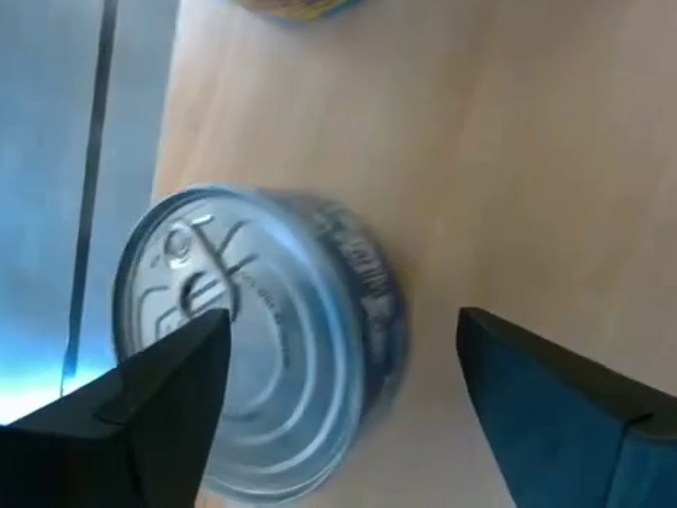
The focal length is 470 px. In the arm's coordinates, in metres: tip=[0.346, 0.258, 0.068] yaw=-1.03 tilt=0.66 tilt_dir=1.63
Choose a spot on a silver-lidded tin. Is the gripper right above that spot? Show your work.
Silver-lidded tin: at (269, 254)
Going straight down, the gripper lands at: (352, 331)
Gap right in the image ≈ -0.020 m
Gap up in the image ≈ 0.018 m
Image right, in the arm's axes = (cos(yaw), sin(yaw)) = (cos(-1.03), sin(-1.03)) = (0.515, -0.857)
Image up, in the arm's axes = (-sin(yaw), cos(yaw)) = (0.857, 0.515)
Move = gap right × image right + gap up × image up = -0.020 × (0.515, -0.857) + 0.018 × (0.857, 0.515) = (0.005, 0.026) m
Goal = tip + move = (0.346, 0.258) + (0.005, 0.026) = (0.351, 0.284) m
Distance to move = √(0.005² + 0.026²) = 0.026 m
Lined up (within 0.02 m)? 0.026 ≥ 0.02, so no
